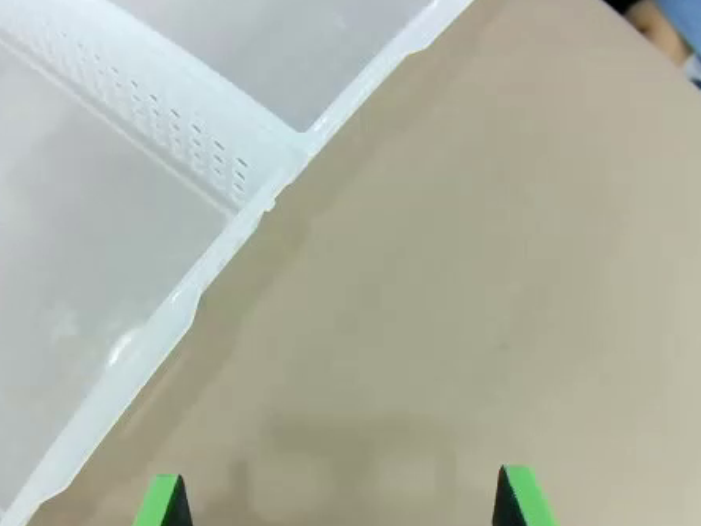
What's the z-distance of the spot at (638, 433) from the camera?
281 mm

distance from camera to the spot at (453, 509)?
254 mm

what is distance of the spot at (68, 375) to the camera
236 mm

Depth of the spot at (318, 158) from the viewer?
284 mm

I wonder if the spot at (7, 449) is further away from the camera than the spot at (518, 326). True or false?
False

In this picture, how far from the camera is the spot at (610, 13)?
352 mm

